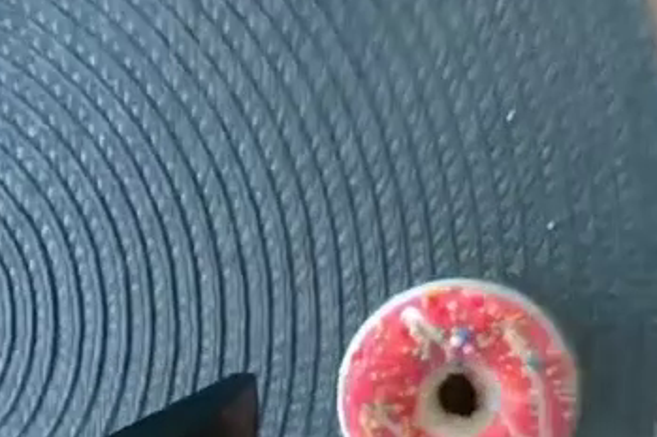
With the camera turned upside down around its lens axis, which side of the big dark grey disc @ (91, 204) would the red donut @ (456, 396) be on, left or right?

left

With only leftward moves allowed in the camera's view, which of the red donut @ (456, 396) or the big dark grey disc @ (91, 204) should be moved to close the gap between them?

the red donut

